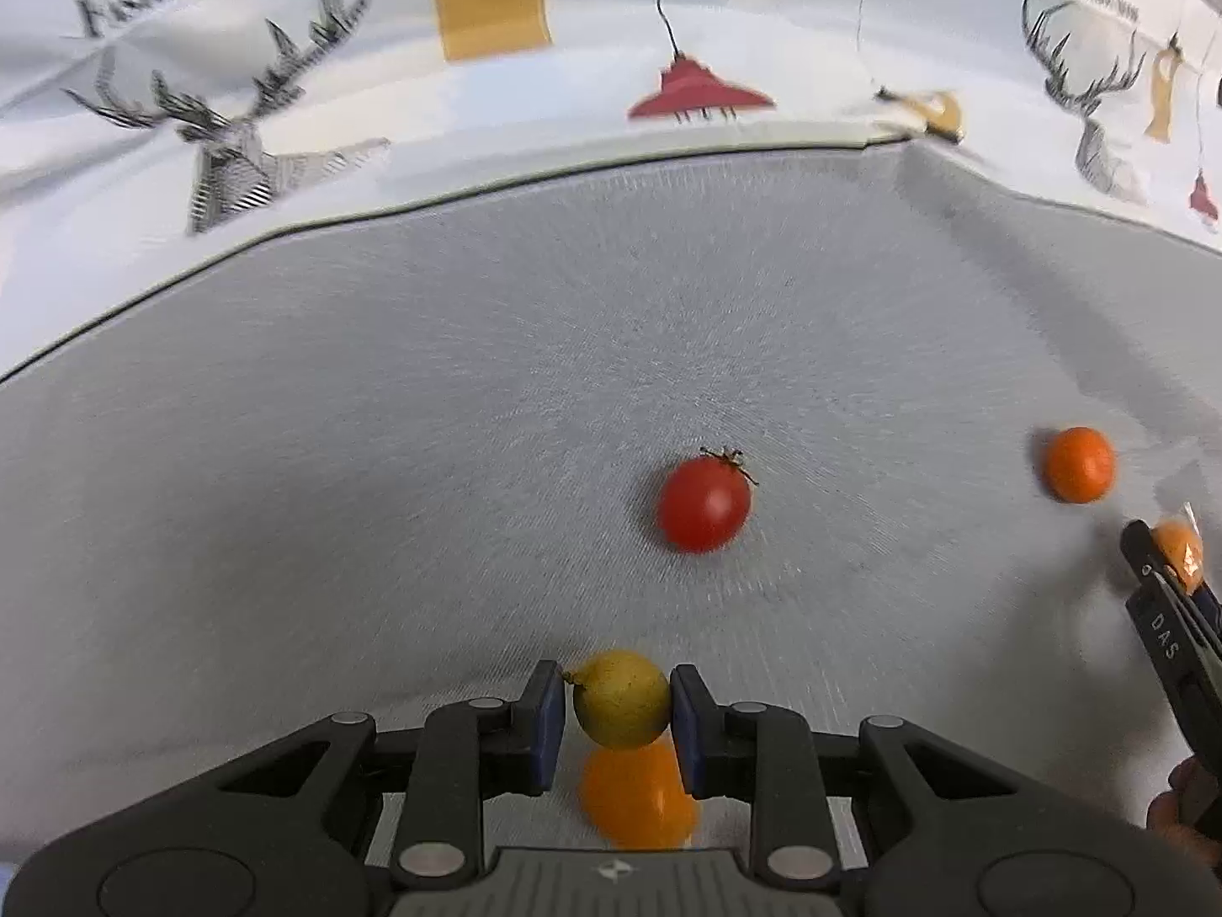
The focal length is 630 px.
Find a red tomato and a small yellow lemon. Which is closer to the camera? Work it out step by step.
Red tomato: at (703, 503), depth ≈ 19.7 cm
Small yellow lemon: at (621, 698), depth ≈ 12.9 cm
Compare the depths: 12.9 < 19.7
Closer: small yellow lemon
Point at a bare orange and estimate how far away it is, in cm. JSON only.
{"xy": [1078, 464], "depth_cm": 22.7}
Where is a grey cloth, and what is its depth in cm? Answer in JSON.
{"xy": [385, 434], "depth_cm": 21.0}
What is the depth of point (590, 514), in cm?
21.0
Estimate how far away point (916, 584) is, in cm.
21.5
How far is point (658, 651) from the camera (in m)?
0.199
